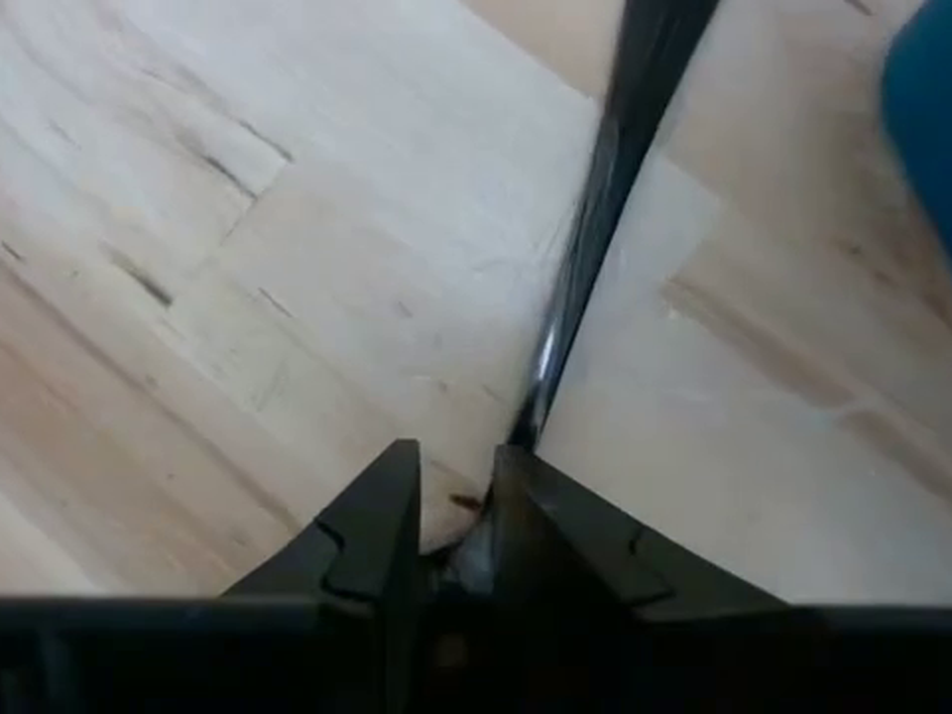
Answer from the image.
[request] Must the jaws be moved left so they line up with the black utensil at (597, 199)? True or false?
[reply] False
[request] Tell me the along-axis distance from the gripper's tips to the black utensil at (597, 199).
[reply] 1.1 in
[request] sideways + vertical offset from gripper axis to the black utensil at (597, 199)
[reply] Right 1.1 in; up 1.6 in
